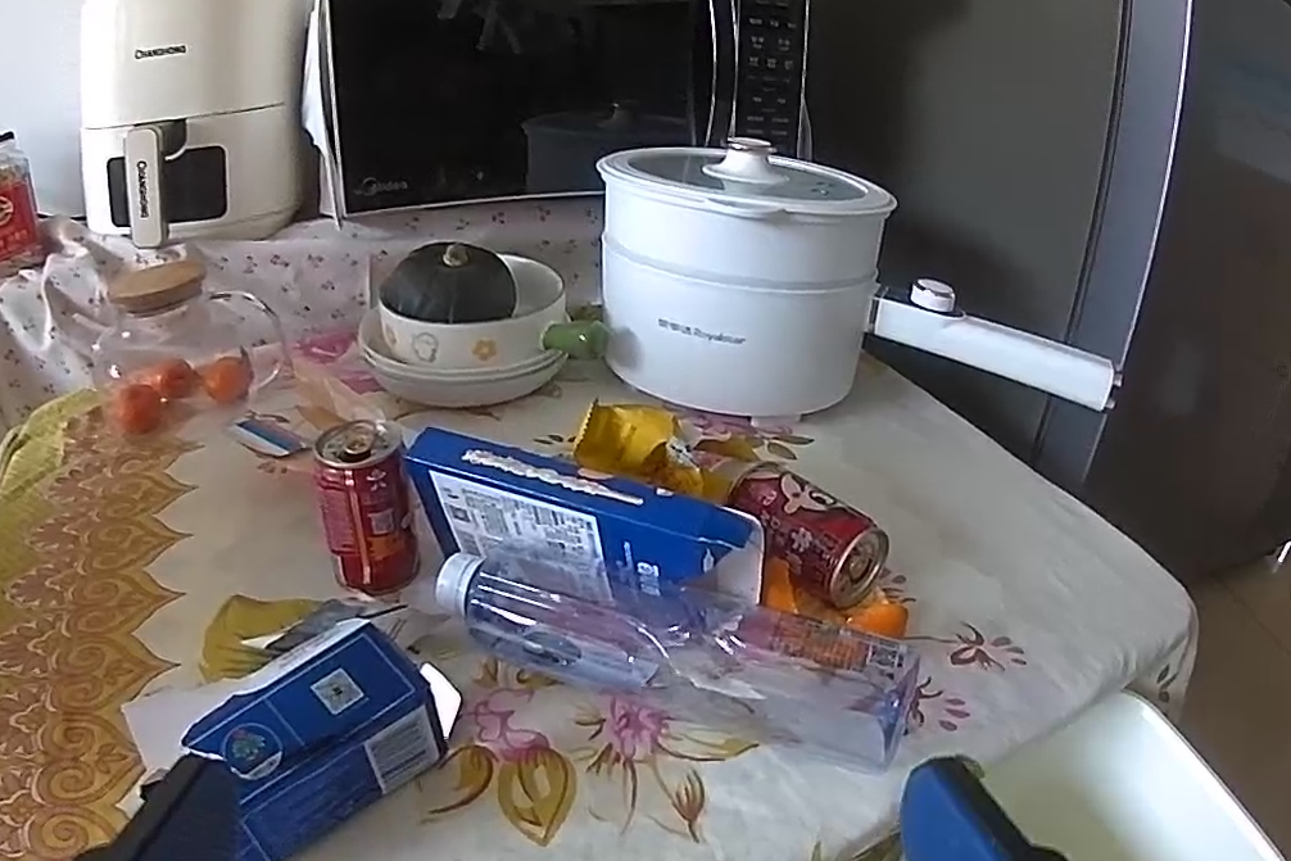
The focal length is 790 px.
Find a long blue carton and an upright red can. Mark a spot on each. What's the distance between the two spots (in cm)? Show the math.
Long blue carton: at (578, 519), depth ≈ 36.3 cm
Upright red can: at (366, 506), depth ≈ 39.9 cm
Difference in the image plane ≈ 10.9 cm
Depth difference = 39.9 - 36.3 = 3.6 cm
Total distance = √(difference in the image plane² + depth difference²) = √(10.9² + 3.6²) = 11.5 cm
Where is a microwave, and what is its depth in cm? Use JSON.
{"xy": [552, 76], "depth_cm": 61.2}
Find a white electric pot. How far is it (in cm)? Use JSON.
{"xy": [738, 288], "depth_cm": 51.5}
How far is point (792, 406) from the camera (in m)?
0.58
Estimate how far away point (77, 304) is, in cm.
63.7
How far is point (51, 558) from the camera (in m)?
0.45
